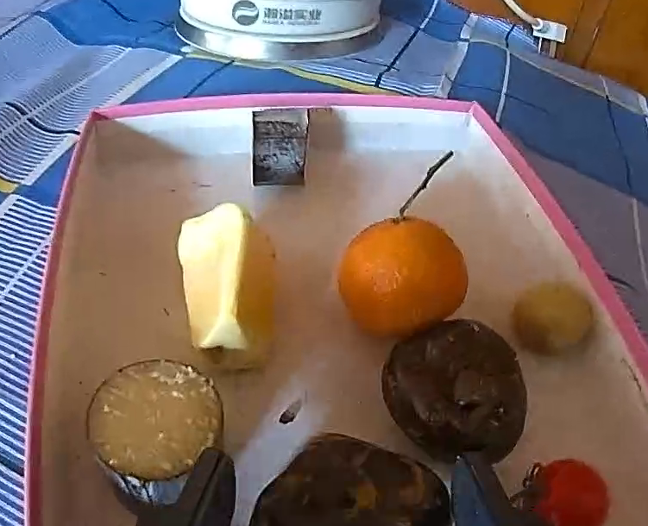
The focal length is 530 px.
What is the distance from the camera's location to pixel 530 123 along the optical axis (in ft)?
1.01

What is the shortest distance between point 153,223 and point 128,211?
1.3cm

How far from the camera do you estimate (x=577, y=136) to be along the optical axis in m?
0.31

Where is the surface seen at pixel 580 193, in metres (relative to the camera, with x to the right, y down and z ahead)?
(0.141, -0.041, 0.268)

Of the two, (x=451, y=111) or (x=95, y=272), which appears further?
(x=451, y=111)

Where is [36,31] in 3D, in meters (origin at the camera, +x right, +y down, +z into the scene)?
(-0.204, -0.171, 0.314)

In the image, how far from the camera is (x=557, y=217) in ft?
0.65

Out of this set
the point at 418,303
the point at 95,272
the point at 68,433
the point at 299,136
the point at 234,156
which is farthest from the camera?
the point at 234,156

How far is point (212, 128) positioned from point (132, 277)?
0.08 m

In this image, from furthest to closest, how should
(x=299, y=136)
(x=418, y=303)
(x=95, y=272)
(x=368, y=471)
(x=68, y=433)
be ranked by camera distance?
(x=299, y=136), (x=95, y=272), (x=418, y=303), (x=68, y=433), (x=368, y=471)

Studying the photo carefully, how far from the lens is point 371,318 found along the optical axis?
0.538 feet

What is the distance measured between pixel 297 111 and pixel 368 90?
10.1 cm

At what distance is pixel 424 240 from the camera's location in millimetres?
163

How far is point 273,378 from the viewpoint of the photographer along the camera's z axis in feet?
0.54

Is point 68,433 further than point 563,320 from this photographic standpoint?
No

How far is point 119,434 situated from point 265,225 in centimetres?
11.3

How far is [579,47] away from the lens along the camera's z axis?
44.5cm

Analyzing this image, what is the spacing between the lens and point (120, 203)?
21.0 centimetres

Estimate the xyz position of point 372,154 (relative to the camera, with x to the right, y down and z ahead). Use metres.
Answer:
(0.023, -0.053, 0.254)

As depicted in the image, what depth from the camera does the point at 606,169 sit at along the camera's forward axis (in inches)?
11.60

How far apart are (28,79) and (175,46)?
10.2cm

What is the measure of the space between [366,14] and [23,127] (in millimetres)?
231

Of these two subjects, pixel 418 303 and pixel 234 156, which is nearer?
pixel 418 303
